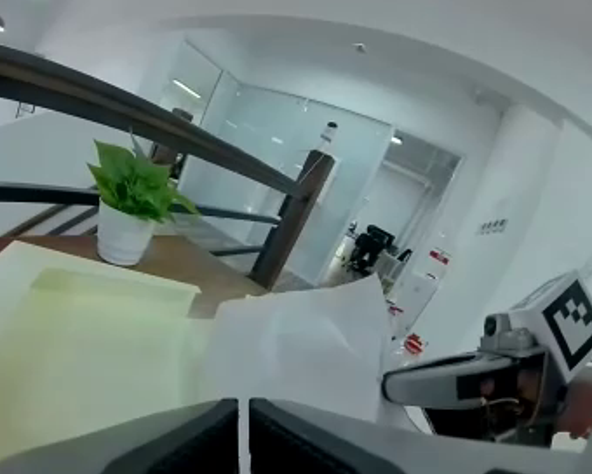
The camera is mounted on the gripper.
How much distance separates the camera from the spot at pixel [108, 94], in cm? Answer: 37.5cm
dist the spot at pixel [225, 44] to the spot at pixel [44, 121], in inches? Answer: 109.1in
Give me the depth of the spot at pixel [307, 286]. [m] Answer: 3.315m
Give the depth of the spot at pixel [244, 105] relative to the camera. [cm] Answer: 382.9cm
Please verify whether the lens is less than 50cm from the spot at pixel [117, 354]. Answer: yes
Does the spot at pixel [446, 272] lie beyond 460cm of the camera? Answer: no
